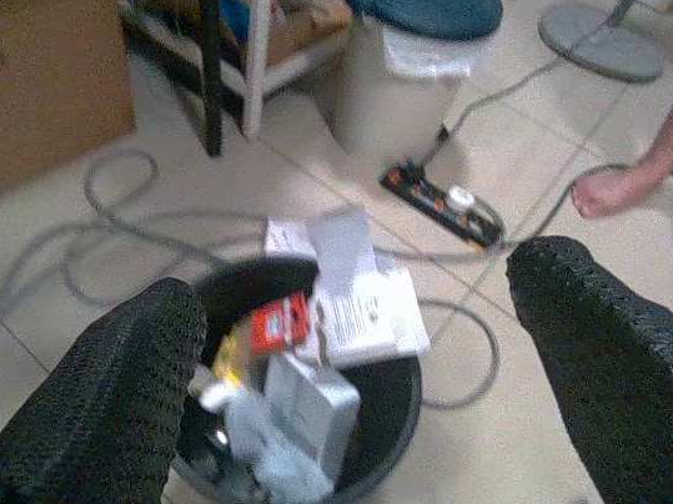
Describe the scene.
Two dark, textured gripper fingers reach over a round black bin on a pale tiled floor. The bin holds a mix of discarded-looking items, with cables looping around it. Behind it are a power strip, another bin and the legs of some furniture, and someone's bare skin shows at the right edge.
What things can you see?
A black bin of mixed packaging and papers, grey cables, a power strip, a pale bin with a dark blue-green lid, a cardboard-coloured panel, furniture legs, a round grey base and part of a person.
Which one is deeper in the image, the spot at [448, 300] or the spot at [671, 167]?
The spot at [671, 167] is deeper.
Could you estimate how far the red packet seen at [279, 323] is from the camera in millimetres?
516 millimetres or so.
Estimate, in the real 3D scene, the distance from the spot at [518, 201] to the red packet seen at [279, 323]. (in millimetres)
Close to 692 millimetres.
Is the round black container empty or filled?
Filled with items
